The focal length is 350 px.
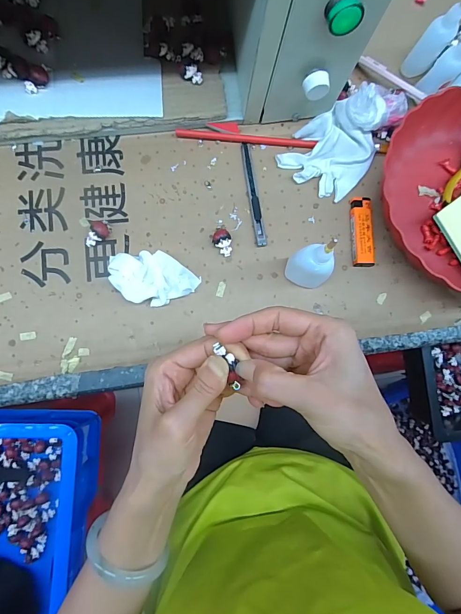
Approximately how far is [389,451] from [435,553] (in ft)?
0.407

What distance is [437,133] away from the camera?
43.5cm

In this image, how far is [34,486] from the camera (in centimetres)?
56.8

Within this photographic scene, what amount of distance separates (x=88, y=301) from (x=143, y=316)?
0.201ft

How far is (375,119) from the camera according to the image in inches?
15.51

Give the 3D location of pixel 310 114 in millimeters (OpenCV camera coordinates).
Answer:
(95, -232, 417)

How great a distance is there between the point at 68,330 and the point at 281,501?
300 millimetres

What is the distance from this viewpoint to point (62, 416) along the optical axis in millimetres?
589

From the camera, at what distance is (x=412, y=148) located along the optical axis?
0.431 metres

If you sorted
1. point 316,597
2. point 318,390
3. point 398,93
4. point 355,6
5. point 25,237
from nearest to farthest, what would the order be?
point 318,390
point 316,597
point 355,6
point 25,237
point 398,93

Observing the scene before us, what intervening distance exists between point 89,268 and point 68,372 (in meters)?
0.114

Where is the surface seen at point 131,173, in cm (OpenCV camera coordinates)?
(-11.4, -15.4, 39.8)

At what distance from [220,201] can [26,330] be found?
0.257 meters

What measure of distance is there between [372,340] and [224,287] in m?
0.185

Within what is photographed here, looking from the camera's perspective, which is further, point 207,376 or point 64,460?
point 64,460

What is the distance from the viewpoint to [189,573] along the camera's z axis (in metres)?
0.305

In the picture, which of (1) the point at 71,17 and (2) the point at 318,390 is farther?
(1) the point at 71,17

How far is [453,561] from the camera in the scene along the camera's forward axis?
0.264 metres

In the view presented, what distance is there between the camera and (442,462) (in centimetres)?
111.9

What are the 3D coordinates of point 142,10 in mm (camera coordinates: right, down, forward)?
(-105, -351, 408)

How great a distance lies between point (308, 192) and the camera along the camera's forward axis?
41.4 cm

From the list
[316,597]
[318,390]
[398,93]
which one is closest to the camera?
[318,390]

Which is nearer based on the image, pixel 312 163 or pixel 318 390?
pixel 318 390
